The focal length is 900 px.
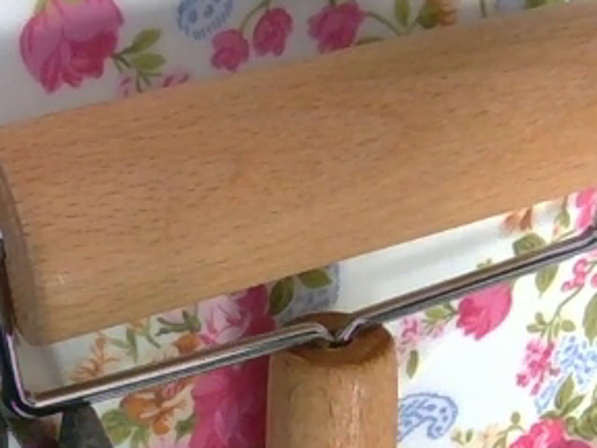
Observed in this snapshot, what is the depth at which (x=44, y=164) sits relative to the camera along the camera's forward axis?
0.349 feet

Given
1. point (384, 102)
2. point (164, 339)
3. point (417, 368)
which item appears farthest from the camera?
point (417, 368)

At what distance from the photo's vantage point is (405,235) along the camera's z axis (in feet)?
0.448

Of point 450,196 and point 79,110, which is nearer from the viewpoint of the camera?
point 79,110

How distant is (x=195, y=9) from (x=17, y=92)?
0.097ft

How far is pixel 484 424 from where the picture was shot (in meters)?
0.214

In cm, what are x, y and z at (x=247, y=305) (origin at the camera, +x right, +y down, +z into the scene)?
(-0.9, 1.4, 15.8)

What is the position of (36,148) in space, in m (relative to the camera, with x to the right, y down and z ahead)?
(-0.032, -0.010, 0.108)

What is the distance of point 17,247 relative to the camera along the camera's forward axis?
0.105 m

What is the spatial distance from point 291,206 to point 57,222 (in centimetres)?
3.2

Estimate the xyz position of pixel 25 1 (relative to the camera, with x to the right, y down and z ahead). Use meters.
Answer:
(-0.037, -0.031, 0.121)

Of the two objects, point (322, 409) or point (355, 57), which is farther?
point (322, 409)

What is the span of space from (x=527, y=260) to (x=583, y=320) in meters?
0.042

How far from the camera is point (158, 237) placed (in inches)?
4.38

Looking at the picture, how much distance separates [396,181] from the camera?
13.0 cm

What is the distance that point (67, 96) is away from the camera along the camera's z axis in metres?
0.129

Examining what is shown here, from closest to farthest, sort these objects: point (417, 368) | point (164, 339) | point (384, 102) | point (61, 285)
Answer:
point (61, 285) → point (384, 102) → point (164, 339) → point (417, 368)

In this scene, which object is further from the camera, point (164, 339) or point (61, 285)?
point (164, 339)

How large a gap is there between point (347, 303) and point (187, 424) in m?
0.037

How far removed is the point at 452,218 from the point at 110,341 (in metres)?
0.056

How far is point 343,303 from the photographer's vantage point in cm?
17.1

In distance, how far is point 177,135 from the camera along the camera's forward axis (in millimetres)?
115

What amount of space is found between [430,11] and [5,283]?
86mm
